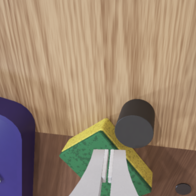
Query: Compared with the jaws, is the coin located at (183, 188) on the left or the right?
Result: right
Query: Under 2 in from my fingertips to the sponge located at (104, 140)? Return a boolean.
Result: false
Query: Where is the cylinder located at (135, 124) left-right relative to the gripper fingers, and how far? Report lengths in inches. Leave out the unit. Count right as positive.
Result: 0.7
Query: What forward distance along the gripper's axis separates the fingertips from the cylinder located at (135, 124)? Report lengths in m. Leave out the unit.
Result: 0.065
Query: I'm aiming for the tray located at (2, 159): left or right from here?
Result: left
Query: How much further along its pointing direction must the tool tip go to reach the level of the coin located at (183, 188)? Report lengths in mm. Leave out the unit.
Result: 80
